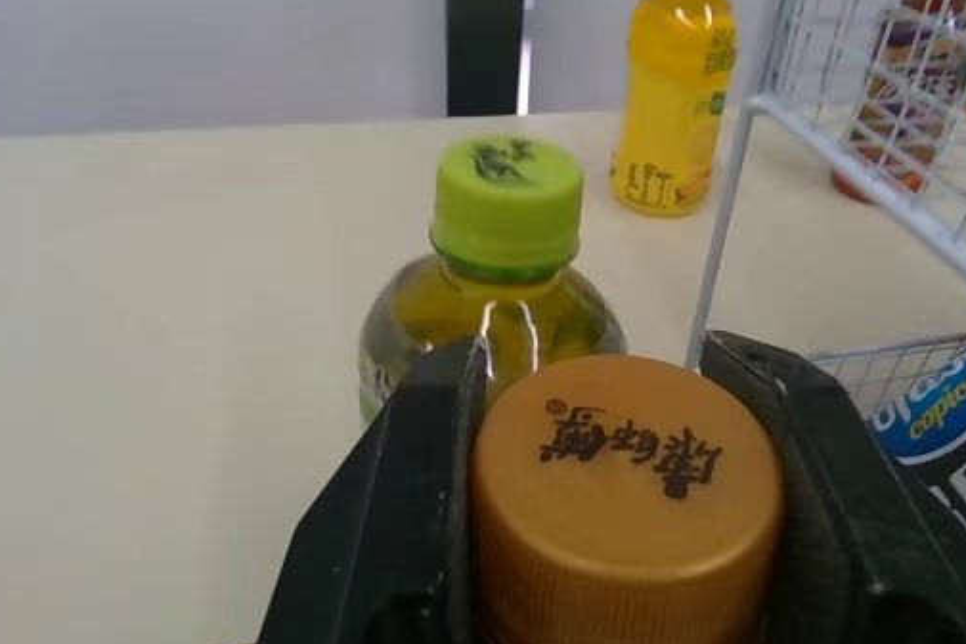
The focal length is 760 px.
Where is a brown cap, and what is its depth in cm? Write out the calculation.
Position in the image: (624, 524)
Edge pixels: (475, 536), (777, 536)
Size in pixels = 777 - 475 = 302 px
Real size ~ 2.7 cm
Distance from the camera = focal length * real size / size in pixels = 760 * 2.7 / 302 = 6.8 cm
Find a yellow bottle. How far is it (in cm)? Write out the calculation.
Position in the image: (680, 77)
Edge pixels: (628, 65), (732, 79)
Size in pixels = sqrt((732 - 628)**2 + (79 - 65)**2) = 105 px
Real size ~ 5.9 cm
Distance from the camera = focal length * real size / size in pixels = 760 * 5.9 / 105 = 42.7 cm
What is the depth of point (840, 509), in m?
0.062
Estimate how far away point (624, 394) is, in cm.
8.0
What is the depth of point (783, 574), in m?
0.069
